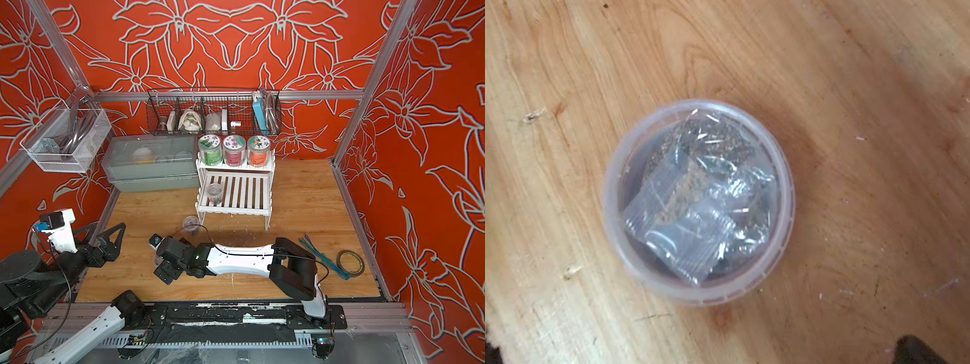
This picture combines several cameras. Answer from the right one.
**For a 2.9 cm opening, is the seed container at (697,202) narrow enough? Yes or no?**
no

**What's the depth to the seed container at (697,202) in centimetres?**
14.6 cm

